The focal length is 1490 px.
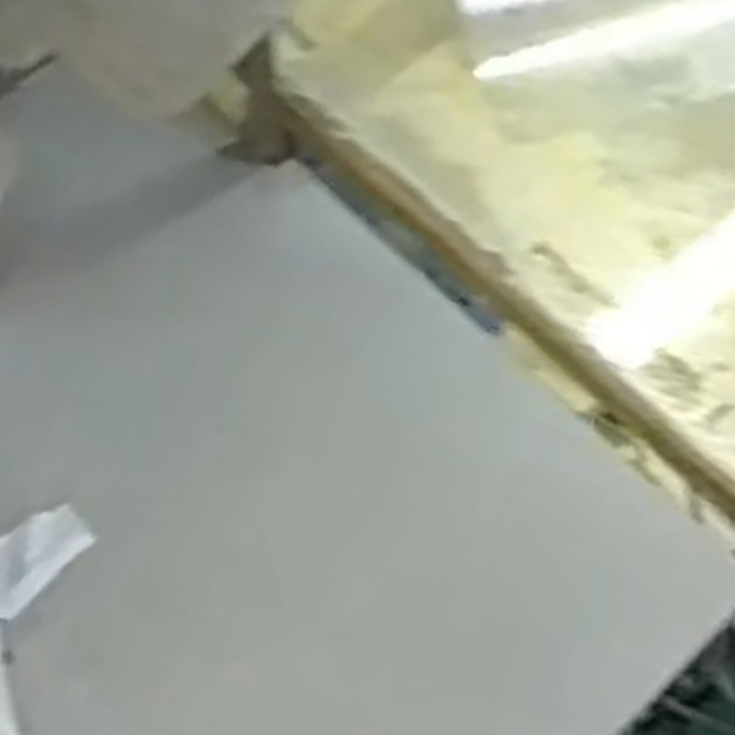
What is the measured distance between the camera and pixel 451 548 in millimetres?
828

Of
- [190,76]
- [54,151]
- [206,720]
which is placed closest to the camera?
[190,76]

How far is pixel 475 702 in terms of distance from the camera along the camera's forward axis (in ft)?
2.610

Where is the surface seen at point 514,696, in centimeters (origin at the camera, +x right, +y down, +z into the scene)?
(7.7, 17.3, 79.6)

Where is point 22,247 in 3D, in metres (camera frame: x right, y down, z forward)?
(-0.203, -0.070, 0.872)

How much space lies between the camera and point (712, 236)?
89.1 centimetres

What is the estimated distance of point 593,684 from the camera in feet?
2.600

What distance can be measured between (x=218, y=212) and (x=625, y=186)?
0.797 feet

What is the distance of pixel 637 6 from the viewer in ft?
3.239

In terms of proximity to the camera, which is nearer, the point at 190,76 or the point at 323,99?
the point at 190,76

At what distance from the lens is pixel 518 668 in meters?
0.801

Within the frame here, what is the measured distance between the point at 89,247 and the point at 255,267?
3.96 inches

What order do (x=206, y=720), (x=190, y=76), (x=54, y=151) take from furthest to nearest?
(x=54, y=151), (x=206, y=720), (x=190, y=76)

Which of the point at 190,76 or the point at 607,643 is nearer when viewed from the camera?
the point at 190,76

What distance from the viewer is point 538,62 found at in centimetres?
95.7

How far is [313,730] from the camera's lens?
78.7 cm

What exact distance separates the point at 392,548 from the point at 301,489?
0.060m

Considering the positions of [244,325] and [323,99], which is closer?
[244,325]

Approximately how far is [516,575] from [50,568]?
0.252 meters

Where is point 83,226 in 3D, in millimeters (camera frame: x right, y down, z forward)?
(-168, -83, 876)

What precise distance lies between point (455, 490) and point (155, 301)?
0.204m

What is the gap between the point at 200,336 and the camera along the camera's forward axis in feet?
2.798

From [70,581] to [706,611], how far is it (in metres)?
0.339
